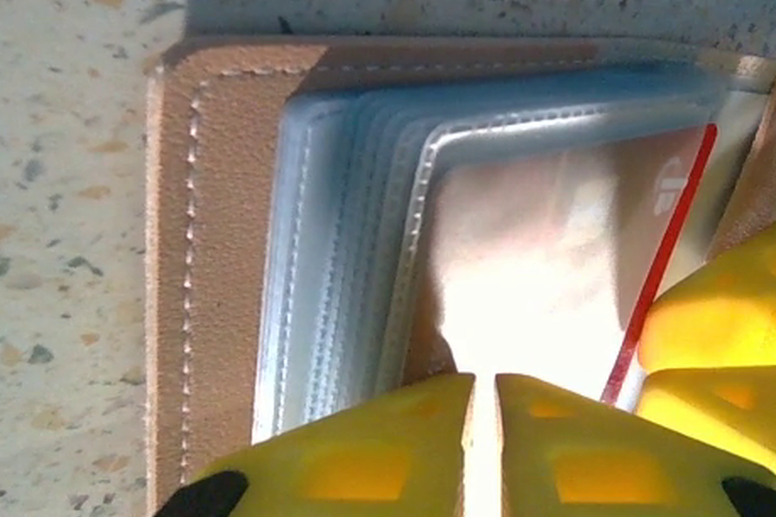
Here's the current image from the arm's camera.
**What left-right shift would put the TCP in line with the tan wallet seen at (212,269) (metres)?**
To line the gripper up with the tan wallet seen at (212,269), it needs to move 0.030 m left.

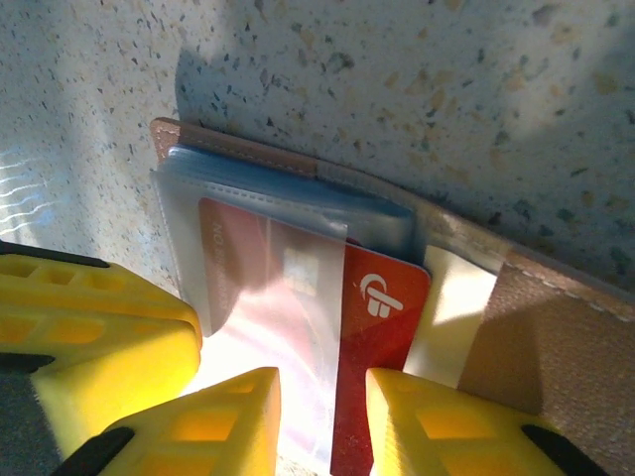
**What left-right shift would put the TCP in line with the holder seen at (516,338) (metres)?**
To line the gripper up with the holder seen at (516,338), it needs to move 0.033 m right.

